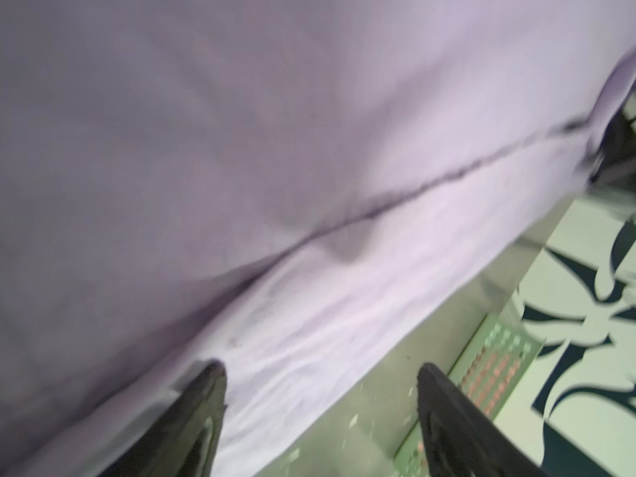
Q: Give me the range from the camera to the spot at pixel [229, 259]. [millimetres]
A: 79 millimetres, roughly.
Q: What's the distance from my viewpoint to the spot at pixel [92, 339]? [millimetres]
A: It's 64 millimetres away.
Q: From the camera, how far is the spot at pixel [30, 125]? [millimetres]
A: Around 42 millimetres.
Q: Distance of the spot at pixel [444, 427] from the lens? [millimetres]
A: 78 millimetres.
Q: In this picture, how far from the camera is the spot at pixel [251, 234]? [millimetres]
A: 80 millimetres from the camera.
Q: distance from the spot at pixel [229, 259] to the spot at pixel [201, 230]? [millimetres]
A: They're about 13 millimetres apart.
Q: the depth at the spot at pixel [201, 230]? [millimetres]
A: Roughly 69 millimetres.
